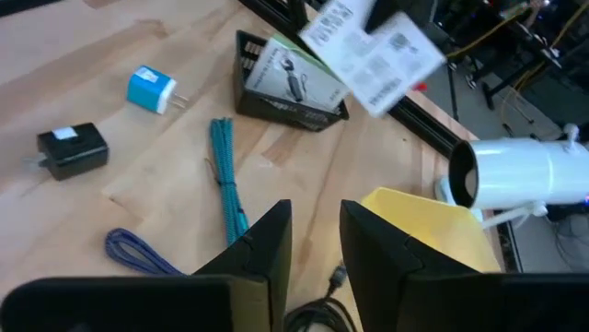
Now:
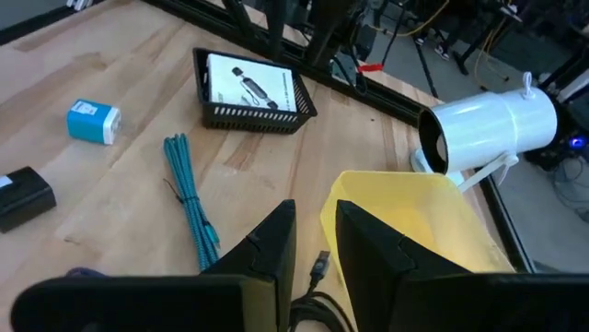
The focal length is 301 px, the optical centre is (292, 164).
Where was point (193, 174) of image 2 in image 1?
[233, 160]
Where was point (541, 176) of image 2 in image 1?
[546, 226]
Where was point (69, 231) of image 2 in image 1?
[115, 191]
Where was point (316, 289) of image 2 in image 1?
[331, 295]
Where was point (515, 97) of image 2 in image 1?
[558, 149]
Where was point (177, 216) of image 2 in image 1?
[213, 197]
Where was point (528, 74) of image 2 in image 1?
[574, 127]
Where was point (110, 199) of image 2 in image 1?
[155, 168]
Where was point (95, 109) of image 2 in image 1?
[156, 77]
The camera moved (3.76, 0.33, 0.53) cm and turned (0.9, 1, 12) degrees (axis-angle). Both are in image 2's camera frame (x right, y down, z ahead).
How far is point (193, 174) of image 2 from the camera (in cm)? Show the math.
Match in image 1: (233, 160)
Lens distortion: small
Corrected for the turn = (233, 160) rotated by (-0.9, -1, -12) degrees = (229, 178)
Disparity in x = 229 - 193 = 36 px
Pixels from centre = 229 - 292 = -63 px
Depth = (focal length × move right - pixels from centre × move ahead) / disparity = (301 × 3.76 - (-63) × 0.53) / 36 = (1131.76 - (-33.39)) / 36 = 1165.15 / 36 = 32.4 cm
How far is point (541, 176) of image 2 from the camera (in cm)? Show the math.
Match in image 1: (546, 226)
Lens distortion: small
Corrected for the turn = (546, 226) rotated by (-0.9, -1, -12) degrees = (545, 177)
Disparity in x = 545 - 541 = 4 px, too small to triangulate
Estimated depth ≈ 272.9 cm
